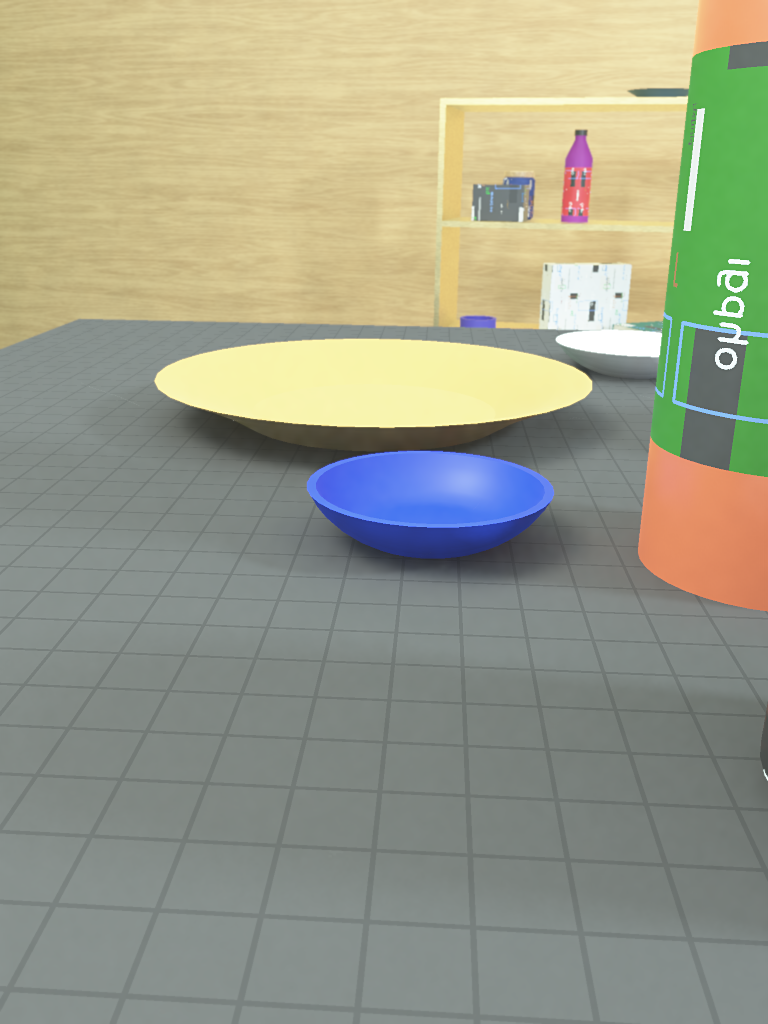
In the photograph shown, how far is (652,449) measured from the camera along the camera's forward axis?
0.297 m

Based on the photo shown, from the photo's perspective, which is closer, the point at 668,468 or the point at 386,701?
the point at 386,701

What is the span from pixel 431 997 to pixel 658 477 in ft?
0.615

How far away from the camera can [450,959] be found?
0.150m

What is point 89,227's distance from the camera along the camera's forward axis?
127.37 inches

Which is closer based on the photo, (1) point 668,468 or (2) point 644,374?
(1) point 668,468

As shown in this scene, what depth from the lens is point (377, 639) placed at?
9.98 inches

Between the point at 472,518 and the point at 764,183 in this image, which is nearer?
the point at 764,183

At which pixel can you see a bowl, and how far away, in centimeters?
(618, 345), 64.6 centimeters

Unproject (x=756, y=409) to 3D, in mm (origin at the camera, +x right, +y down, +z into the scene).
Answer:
(102, -28, 258)

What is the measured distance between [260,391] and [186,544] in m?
0.211

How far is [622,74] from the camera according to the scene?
2.686 m

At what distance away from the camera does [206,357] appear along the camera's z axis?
0.523 m

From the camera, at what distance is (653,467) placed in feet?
0.970

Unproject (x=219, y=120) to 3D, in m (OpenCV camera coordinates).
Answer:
(-0.525, -1.248, 3.009)

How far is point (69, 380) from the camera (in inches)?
22.20

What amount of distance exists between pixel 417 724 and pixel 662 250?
284.5 cm

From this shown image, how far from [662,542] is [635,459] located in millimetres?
135
